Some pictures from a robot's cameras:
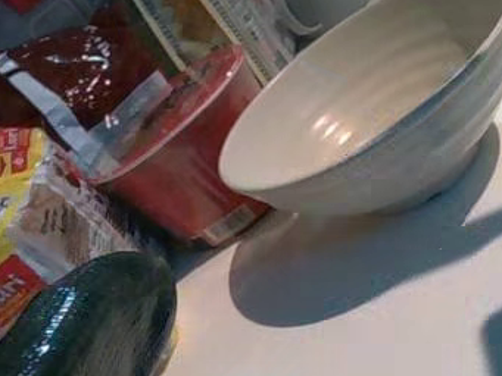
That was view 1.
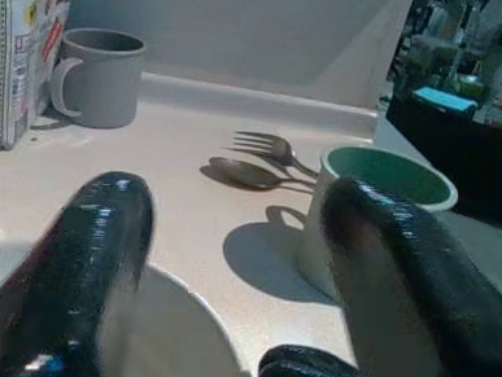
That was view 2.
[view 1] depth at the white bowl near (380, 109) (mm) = 349
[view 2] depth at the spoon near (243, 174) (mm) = 478
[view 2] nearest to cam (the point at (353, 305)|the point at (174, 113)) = point at (353, 305)
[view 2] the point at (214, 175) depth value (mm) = 474
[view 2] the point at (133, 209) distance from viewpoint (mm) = 82
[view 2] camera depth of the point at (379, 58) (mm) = 612
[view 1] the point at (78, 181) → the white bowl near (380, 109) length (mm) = 189
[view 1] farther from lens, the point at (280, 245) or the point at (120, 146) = point at (120, 146)
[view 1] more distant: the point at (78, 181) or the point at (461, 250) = point at (78, 181)
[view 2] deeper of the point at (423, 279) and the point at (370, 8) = point at (370, 8)
